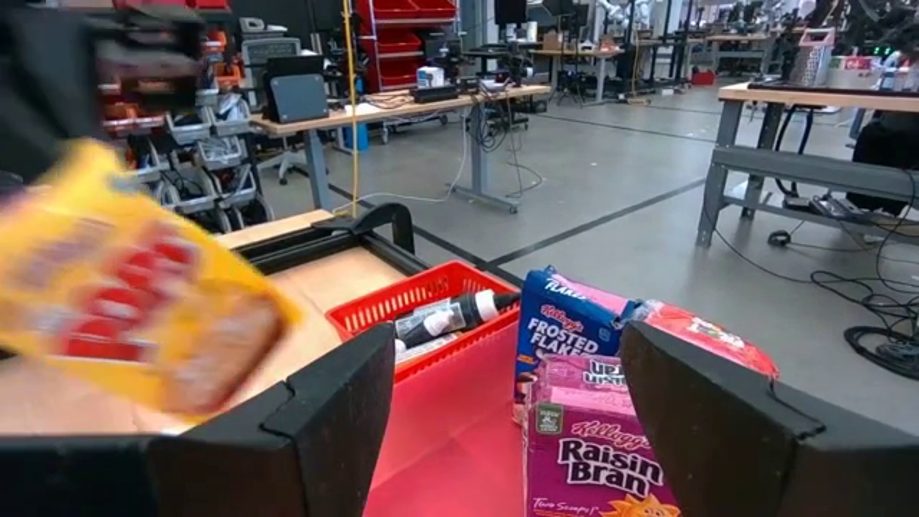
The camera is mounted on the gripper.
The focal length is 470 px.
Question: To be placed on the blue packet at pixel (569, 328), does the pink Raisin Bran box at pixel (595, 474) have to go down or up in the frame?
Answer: up

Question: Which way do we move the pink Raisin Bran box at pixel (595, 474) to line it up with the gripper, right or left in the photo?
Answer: left

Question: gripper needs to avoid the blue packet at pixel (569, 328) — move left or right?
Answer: left

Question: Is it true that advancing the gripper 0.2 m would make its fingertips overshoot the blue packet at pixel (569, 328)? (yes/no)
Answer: yes

